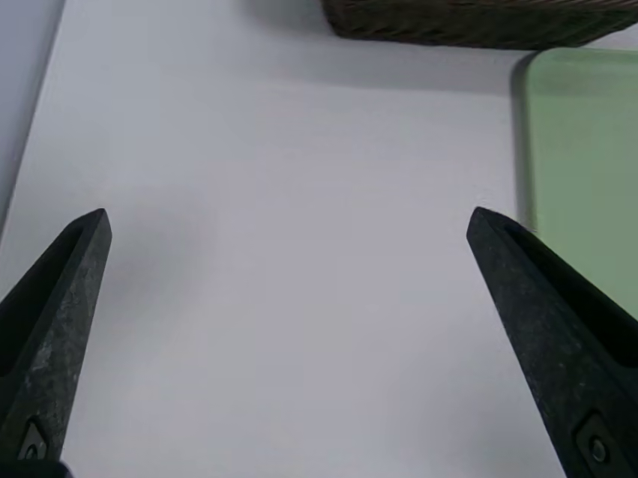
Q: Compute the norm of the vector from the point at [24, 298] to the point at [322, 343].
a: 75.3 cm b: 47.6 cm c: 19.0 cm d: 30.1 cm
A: d
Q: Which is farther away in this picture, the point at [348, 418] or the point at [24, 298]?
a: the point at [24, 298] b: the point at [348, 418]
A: b
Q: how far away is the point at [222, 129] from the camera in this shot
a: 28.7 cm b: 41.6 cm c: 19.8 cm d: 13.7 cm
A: b
